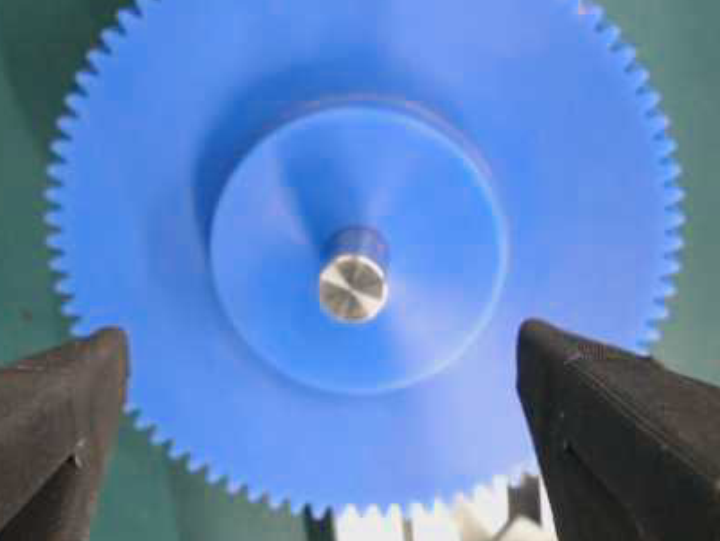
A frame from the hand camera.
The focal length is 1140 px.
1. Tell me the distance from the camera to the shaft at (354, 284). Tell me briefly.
The shaft at (354, 284) sits about 194 mm away.
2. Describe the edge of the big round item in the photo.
Ringed with small, evenly spaced teeth
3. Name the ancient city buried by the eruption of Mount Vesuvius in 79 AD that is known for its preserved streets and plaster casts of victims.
Pompeii
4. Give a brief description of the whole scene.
A large blue plastic gear with a raised round hub fills most of the view, and a shiny metal shaft pokes up from its center. Two dark gripper fingers reach in from the lower left and lower right. A green surface shows behind the gear, with some pale objects at the bottom edge.
